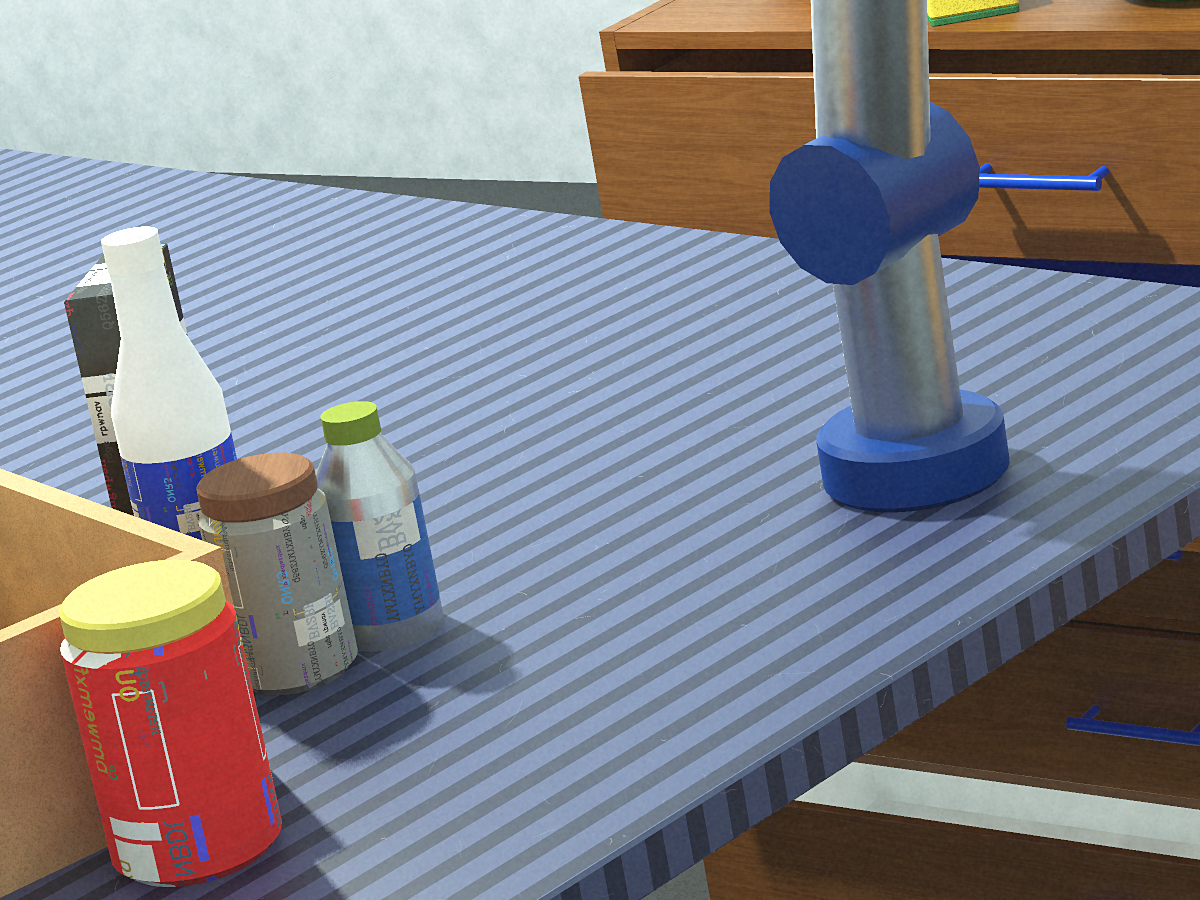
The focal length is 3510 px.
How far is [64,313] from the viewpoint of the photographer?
254.3 centimetres

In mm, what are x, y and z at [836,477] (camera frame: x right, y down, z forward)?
(130, 15, 1930)

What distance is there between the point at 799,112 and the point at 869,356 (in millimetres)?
953

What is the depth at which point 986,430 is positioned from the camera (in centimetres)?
191.8

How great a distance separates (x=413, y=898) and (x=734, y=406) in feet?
1.989

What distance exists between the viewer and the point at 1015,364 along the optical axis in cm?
210.6

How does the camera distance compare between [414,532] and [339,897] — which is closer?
[339,897]

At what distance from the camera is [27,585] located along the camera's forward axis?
1857 mm

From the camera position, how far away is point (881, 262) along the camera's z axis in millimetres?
1861

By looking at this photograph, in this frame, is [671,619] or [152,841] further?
[671,619]

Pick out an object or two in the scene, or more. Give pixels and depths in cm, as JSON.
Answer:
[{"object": "jar", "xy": [169, 723], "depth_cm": 159.9}]

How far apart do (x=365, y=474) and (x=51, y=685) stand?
0.243 meters

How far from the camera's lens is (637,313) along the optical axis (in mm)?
2319

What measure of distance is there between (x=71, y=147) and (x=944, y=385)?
4.589 meters

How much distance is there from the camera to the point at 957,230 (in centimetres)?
279.2

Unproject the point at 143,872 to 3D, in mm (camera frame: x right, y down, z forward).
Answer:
(-212, 196, 1630)

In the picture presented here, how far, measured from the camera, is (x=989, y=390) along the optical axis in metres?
2.071
